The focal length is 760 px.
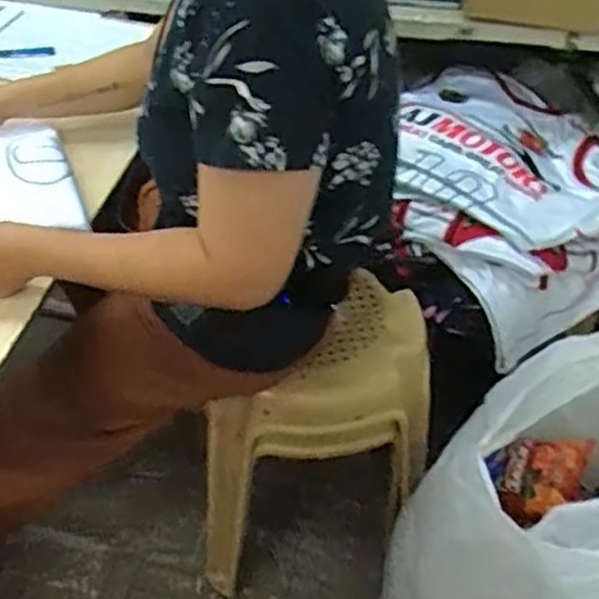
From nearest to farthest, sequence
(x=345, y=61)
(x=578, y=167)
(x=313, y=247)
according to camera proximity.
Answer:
(x=345, y=61) → (x=313, y=247) → (x=578, y=167)

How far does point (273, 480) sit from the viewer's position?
53.67 inches

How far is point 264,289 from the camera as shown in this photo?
2.431 ft

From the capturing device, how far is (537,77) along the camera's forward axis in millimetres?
1471

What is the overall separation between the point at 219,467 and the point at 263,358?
0.880ft

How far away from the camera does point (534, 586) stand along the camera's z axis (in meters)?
0.775

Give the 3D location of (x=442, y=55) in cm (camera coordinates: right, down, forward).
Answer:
(24.0, -41.1, 127.3)

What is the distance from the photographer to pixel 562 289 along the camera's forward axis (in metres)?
1.183

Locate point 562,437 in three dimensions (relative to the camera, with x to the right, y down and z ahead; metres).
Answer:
(0.368, 0.191, 1.154)

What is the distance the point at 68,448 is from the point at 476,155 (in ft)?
2.379

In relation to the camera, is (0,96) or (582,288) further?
(582,288)

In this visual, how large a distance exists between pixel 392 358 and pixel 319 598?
18.56 inches

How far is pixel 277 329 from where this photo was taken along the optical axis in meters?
0.875

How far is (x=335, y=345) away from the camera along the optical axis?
1.022 metres

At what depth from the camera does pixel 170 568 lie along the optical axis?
1.290 meters

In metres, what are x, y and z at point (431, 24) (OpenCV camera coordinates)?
(0.207, -0.432, 1.180)

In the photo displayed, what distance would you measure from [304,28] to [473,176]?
566 mm

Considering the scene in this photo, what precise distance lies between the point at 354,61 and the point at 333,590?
2.942 ft

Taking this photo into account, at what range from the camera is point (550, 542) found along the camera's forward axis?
0.762 m

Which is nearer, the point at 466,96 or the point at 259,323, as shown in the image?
the point at 259,323

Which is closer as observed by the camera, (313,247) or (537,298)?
(313,247)

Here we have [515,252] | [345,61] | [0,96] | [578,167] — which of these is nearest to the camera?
[345,61]

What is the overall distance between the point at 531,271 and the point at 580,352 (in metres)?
0.206
